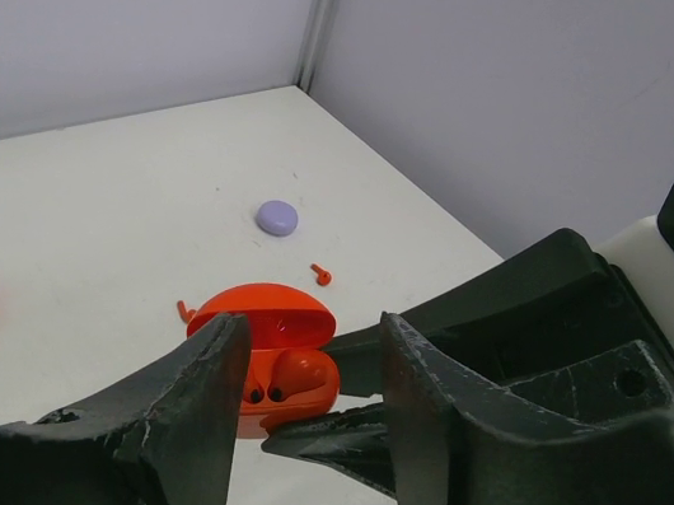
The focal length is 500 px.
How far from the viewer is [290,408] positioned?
0.150m

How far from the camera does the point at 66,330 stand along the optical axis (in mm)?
438

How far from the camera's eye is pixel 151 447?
0.070m

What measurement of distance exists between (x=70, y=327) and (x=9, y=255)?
4.35 inches

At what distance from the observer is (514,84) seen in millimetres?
650

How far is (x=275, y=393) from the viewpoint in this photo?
0.151m

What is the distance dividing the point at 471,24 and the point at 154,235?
48.5 cm

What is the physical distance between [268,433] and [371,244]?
1.602 feet

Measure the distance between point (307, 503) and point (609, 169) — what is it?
1.645 feet

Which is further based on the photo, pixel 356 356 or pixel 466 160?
pixel 466 160

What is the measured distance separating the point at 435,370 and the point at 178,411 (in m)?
0.049

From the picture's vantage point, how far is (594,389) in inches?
5.89

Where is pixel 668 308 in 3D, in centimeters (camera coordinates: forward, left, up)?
(16.8, -10.8, -1.8)

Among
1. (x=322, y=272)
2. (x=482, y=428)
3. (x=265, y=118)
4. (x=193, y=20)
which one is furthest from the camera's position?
(x=265, y=118)

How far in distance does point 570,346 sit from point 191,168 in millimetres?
559

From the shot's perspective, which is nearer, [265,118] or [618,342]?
[618,342]

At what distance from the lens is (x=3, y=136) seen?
0.598 m

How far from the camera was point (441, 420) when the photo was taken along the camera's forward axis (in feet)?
0.248

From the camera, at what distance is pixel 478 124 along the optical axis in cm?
70.3

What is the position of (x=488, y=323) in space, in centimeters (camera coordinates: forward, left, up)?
(17.9, -5.3, -2.5)

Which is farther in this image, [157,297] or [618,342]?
[157,297]

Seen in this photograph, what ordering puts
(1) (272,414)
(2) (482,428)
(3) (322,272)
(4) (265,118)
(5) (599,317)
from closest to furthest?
(2) (482,428) → (1) (272,414) → (5) (599,317) → (3) (322,272) → (4) (265,118)

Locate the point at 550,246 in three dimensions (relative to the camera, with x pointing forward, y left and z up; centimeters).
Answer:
(17.9, -7.4, 0.2)
